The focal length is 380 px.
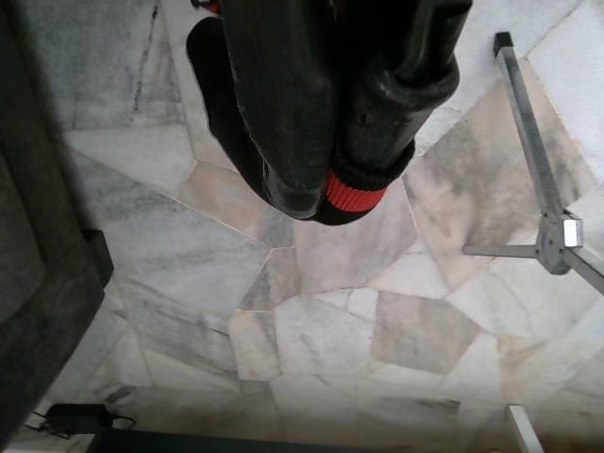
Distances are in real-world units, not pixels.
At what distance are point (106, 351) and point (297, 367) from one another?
0.526 metres

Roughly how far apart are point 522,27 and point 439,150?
8.76 inches

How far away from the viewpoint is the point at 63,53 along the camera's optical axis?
2.210 ft

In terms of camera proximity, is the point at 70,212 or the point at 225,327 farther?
the point at 225,327

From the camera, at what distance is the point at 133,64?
0.673 meters

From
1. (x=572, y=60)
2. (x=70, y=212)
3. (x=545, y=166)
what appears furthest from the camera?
(x=70, y=212)

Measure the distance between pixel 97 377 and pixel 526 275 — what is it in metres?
1.155

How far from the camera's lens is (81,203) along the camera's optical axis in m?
0.818

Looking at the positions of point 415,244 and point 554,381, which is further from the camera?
point 554,381

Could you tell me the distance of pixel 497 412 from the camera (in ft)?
3.356

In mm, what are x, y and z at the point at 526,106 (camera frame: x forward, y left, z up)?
(527, -313, 173)

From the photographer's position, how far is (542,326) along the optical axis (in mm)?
874

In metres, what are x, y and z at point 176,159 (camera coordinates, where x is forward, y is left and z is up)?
(0.753, 0.253, 0.139)

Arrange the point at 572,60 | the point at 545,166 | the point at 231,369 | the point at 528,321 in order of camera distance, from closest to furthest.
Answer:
1. the point at 545,166
2. the point at 572,60
3. the point at 528,321
4. the point at 231,369

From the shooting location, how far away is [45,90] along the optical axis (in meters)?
0.706

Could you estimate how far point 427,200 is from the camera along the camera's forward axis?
74.8 cm

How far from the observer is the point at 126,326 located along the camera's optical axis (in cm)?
97.4

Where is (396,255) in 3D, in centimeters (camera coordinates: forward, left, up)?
(81.5, -20.3, -5.5)

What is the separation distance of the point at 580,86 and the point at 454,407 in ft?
2.717

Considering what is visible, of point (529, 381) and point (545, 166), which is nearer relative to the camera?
point (545, 166)

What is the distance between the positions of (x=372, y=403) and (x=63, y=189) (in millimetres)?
913

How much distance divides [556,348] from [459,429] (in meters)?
0.369

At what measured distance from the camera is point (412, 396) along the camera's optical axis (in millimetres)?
1017
